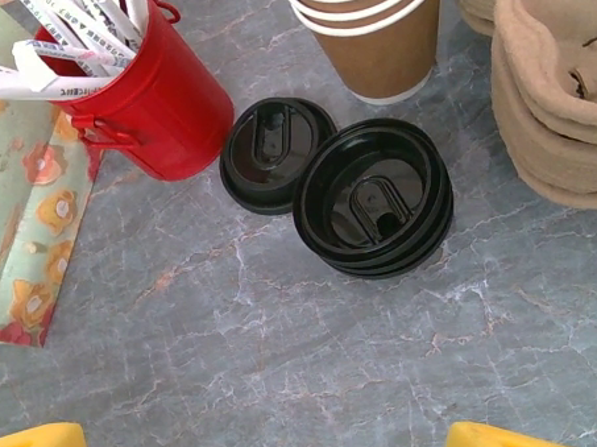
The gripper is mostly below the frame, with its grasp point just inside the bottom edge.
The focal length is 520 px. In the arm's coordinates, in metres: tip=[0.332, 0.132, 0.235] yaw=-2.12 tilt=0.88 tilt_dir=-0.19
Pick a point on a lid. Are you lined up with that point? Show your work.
Lid: at (276, 137)
Going straight down, the gripper lands at: (418, 441)
Offset right in the picture ≈ -0.074 m
Offset up in the picture ≈ 0.201 m
Picture right, in the arm's axes = (cos(yaw), sin(yaw)) = (cos(-2.12), sin(-2.12)) = (-0.522, -0.853)
Picture up, in the arm's axes = (-sin(yaw), cos(yaw)) = (0.853, -0.522)
Move = offset right * picture right + offset up * picture up = -0.074 * (-0.522, -0.853) + 0.201 * (0.853, -0.522) = (0.210, -0.042) m
Target = tip + move = (0.332, 0.132) + (0.210, -0.042) = (0.542, 0.090) m
Distance to move = sqrt(0.210^2 + (-0.042)^2) = 0.214 m
Lined up (within 0.02 m)? 0.214 >= 0.02, so no
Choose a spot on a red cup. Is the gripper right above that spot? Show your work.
Red cup: at (165, 114)
Going straight down, the gripper lands at: (418, 441)
Offset right in the picture ≈ -0.130 m
Offset up in the picture ≈ 0.201 m
Picture right, in the arm's axes = (cos(yaw), sin(yaw)) = (cos(-2.12), sin(-2.12)) = (-0.522, -0.853)
Picture up, in the arm's axes = (-sin(yaw), cos(yaw)) = (0.853, -0.522)
Move = offset right * picture right + offset up * picture up = -0.130 * (-0.522, -0.853) + 0.201 * (0.853, -0.522) = (0.239, 0.006) m
Target = tip + move = (0.332, 0.132) + (0.239, 0.006) = (0.571, 0.138) m
Distance to move = sqrt(0.239^2 + 0.006^2) = 0.239 m
Lined up (within 0.02 m)? 0.239 >= 0.02, so no
